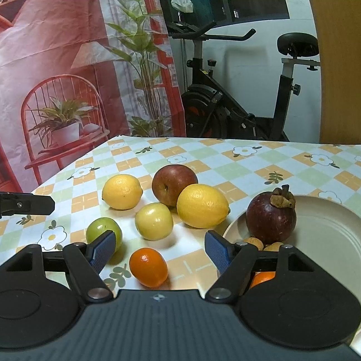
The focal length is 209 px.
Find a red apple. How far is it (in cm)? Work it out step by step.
Position in the image: (174, 184)
Edges: (157, 199), (187, 166)
Size in pixels = √((187 − 157)² + (199 − 166)²) = 45 px
Real size ≈ 6.3 cm
Distance = focal length × real size ÷ size in pixels = 209 × 6.3 ÷ 45 = 29.3 cm
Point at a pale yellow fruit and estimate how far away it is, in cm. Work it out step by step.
Position in the image: (154, 221)
Edges: (137, 230), (171, 213)
Size in pixels = √((171 − 137)² + (230 − 213)²) = 38 px
Real size ≈ 4.5 cm
Distance = focal length × real size ÷ size in pixels = 209 × 4.5 ÷ 38 = 24.8 cm
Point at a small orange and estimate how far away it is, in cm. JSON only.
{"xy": [148, 267], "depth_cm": 18.9}
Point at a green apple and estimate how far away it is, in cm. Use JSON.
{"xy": [97, 227], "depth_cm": 23.4}
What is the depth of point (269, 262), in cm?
8.1
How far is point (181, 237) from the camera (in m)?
0.254
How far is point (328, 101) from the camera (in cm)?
41.3
